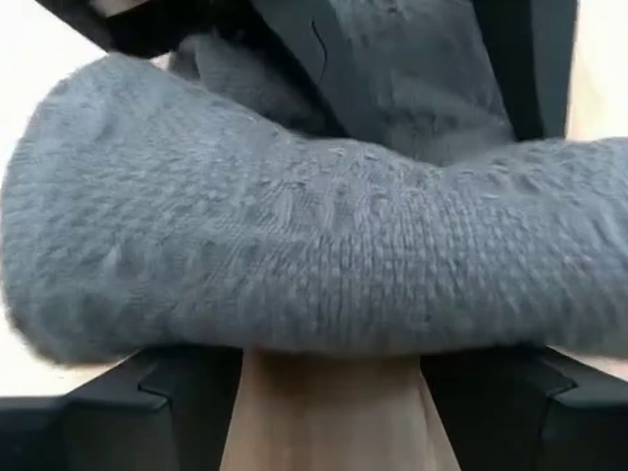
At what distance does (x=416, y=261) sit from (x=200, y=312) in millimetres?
37

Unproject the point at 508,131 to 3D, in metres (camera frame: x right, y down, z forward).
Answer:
(0.051, -0.027, 0.114)

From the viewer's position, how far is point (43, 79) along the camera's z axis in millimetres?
154

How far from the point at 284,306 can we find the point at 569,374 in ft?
0.14

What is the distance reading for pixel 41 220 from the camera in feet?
0.23

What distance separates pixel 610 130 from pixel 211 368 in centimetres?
14.6

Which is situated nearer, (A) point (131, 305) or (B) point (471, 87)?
(A) point (131, 305)

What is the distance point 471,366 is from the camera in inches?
3.08

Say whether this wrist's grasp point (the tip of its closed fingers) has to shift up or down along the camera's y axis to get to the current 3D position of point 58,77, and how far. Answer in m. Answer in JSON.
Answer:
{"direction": "up", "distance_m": 0.078}

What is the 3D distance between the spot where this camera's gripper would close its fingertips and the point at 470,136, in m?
0.06

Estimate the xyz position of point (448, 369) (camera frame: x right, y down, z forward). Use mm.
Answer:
(27, 27, 87)

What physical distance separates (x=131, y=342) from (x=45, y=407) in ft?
0.14

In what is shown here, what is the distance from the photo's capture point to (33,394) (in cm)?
10.5

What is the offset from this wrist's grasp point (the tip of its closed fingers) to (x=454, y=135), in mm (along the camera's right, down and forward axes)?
(32, -46, 5)

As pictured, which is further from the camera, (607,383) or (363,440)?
(363,440)

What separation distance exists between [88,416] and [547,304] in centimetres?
6.5

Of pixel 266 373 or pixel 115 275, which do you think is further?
pixel 266 373

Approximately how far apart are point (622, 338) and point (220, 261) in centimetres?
6.7

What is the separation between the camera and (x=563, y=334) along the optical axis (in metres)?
0.07

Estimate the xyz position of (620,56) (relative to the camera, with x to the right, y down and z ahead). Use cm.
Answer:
(11.1, -6.4, 15.7)

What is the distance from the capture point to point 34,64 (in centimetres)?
15.8

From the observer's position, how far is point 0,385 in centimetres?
10.6

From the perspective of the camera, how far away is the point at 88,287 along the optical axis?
7.0cm

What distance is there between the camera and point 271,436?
9.8 cm

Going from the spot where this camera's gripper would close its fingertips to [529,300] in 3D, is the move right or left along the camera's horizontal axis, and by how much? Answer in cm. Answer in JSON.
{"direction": "right", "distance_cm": 2.8}
